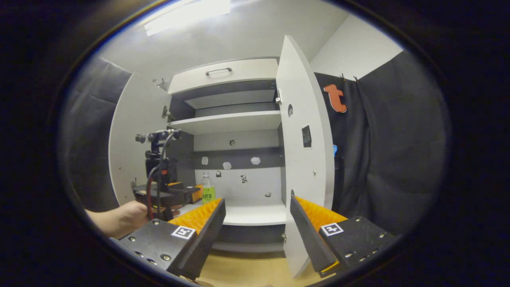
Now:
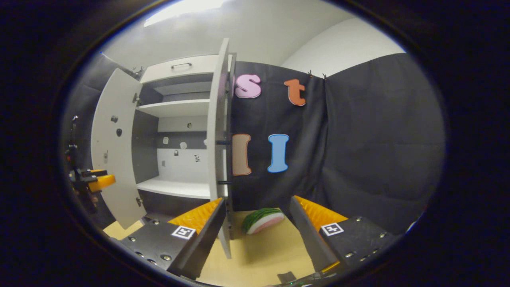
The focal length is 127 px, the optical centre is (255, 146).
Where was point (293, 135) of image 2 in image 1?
[340, 145]
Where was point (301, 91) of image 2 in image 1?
[340, 96]
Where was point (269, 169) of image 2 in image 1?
hidden
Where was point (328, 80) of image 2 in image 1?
[361, 83]
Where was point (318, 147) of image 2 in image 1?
[363, 154]
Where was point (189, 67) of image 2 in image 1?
[228, 73]
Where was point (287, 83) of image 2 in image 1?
[327, 90]
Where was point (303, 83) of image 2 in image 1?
[339, 87]
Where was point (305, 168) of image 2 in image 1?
[353, 177]
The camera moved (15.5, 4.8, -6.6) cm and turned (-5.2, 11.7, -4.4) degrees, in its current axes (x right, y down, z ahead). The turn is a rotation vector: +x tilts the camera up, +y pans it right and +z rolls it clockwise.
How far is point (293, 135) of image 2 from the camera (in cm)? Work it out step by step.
Match in image 1: (340, 145)
Lens distortion: too large to triangulate
Depth: about 95.3 cm
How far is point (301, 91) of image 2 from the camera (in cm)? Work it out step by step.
Match in image 1: (340, 96)
Lens distortion: too large to triangulate
Depth: about 95.2 cm
